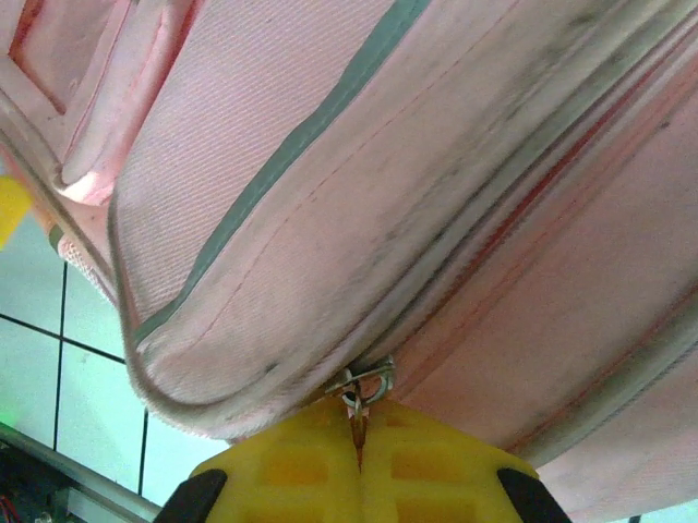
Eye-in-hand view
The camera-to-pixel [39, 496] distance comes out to 35cm.
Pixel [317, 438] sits 7cm from the camera.
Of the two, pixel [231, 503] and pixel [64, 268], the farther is pixel [64, 268].
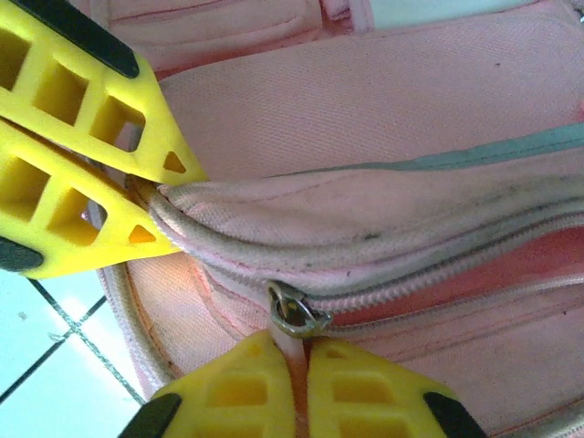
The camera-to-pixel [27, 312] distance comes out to 24cm.
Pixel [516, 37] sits 18cm from the camera.
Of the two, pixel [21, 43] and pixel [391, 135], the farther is pixel [391, 135].
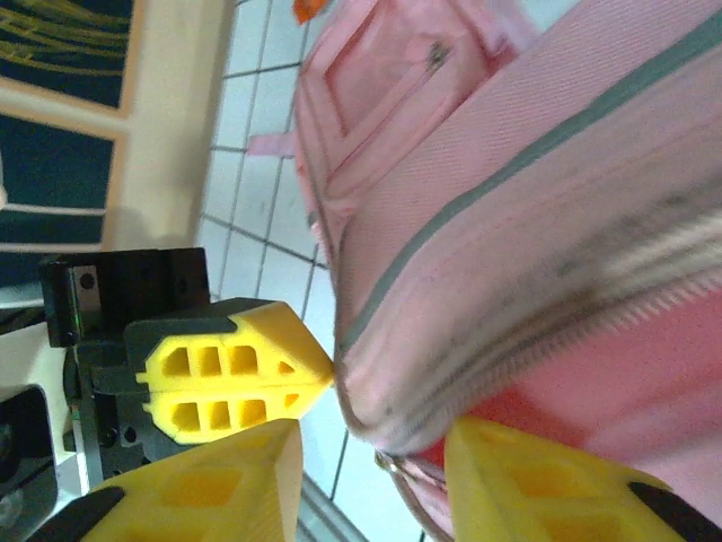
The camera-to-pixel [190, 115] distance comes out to 70cm.
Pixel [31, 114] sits 58cm from the camera.
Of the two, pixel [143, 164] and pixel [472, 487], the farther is pixel [143, 164].
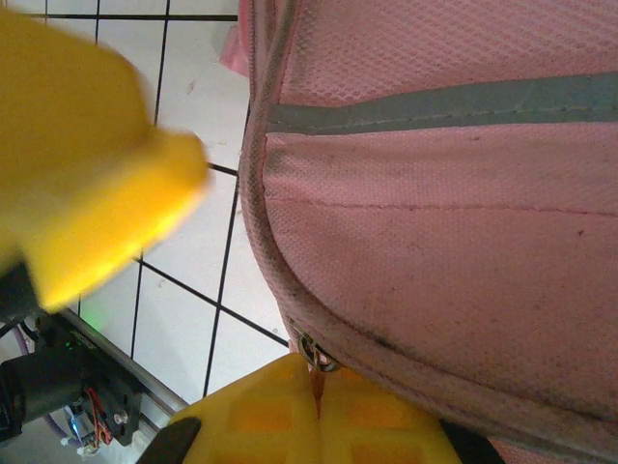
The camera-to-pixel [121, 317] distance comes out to 36cm.
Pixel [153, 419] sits 35cm from the camera.
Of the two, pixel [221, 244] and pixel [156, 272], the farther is pixel [156, 272].
